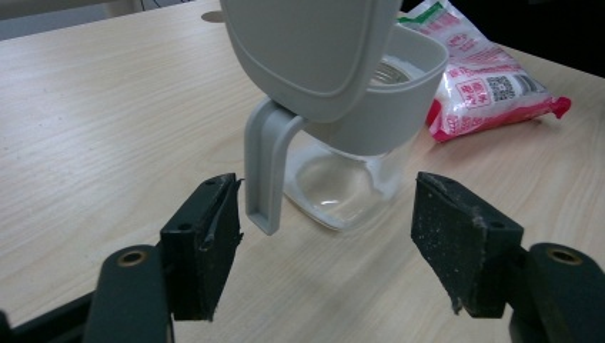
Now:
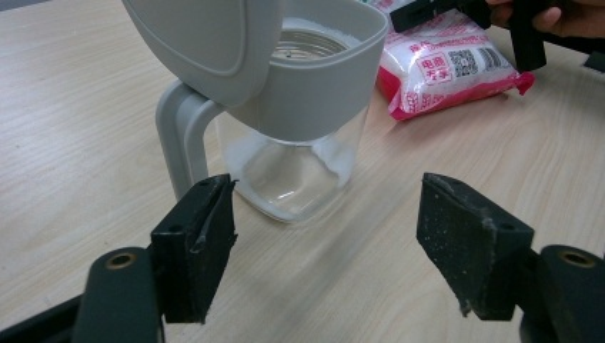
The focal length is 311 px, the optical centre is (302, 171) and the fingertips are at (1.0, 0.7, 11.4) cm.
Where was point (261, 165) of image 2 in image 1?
[314, 175]
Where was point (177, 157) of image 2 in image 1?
[255, 167]
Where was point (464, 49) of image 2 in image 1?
[500, 75]
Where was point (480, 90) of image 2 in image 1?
[517, 114]
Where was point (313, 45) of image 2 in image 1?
[376, 71]
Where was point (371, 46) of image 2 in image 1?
[434, 75]
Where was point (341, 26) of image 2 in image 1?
[406, 57]
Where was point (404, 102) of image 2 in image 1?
[445, 124]
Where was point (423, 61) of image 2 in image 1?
[463, 86]
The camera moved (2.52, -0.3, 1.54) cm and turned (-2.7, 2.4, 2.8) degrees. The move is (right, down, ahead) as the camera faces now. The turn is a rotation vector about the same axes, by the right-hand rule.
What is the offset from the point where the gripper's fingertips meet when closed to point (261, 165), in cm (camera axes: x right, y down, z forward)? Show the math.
Match in image 1: (314, 175)
Lens distortion: small
With the camera's turn undone = (314, 175) rotated by (2.7, -2.4, -2.8) degrees = (301, 160)
Shift in x = 301 − 261 = 40 px
Pixels from centre = 301 − 302 = -1 px
Depth = (focal length × move right − pixels from centre × move ahead) ÷ shift = (311 × 2.52 − (-1) × 1.54) ÷ 40 = (783.72 − (-1.54)) ÷ 40 = 785.26 ÷ 40 = 19.6 cm
Right of the camera = (x − centre x) × depth ÷ focal length = (261 − 302) × 19.6 ÷ 311 = -2.6 cm
Down from the camera = (y − centre y) × depth ÷ focal length = (165 − 171) × 19.6 ÷ 311 = -0.4 cm
From the fingertips = (right, down, depth) − fingertips = (-2.6, -0.4, 19.6) − (1.0, 0.7, 11.4) = (-3.6, -1.1, 8.2) cm
Is that point where the fingertips would close? no
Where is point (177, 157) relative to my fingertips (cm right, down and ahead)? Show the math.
Match in image 1: (255, 167)
Lens distortion: small
With the camera's turn undone = (255, 167) rotated by (2.7, -2.4, -2.8) degrees = (241, 155)
Shift in x = 241 − 177 = 64 px
Pixels from centre = 241 − 302 = -61 px
Depth = (focal length × move right − pixels from centre × move ahead) ÷ shift = (311 × 2.52 − (-61) × 1.54) ÷ 64 = (783.72 − (-93.94)) ÷ 64 = 877.66 ÷ 64 = 13.7 cm
Right of the camera = (x − centre x) × depth ÷ focal length = (177 − 302) × 13.7 ÷ 311 = -5.5 cm
Down from the camera = (y − centre y) × depth ÷ focal length = (157 − 171) × 13.7 ÷ 311 = -0.6 cm
From the fingertips = (right, down, depth) − fingertips = (-5.5, -0.6, 13.7) − (1.0, 0.7, 11.4) = (-6.5, -1.3, 2.3) cm
Is that point where the fingertips would close? no
